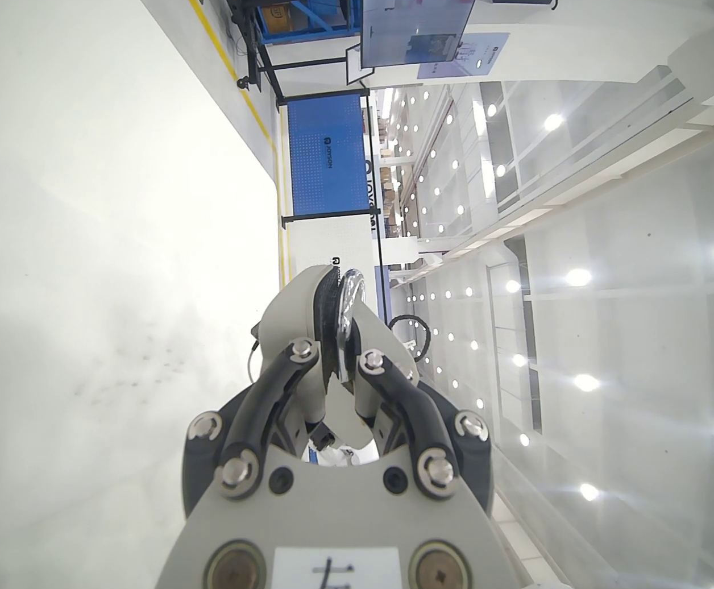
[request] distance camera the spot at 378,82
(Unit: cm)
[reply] 303.9
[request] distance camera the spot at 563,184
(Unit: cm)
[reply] 570.3
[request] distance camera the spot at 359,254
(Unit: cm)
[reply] 313.5
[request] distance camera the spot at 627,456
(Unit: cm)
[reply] 534.5
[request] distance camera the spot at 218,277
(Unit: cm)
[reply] 37.2
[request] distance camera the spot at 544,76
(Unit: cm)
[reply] 305.7
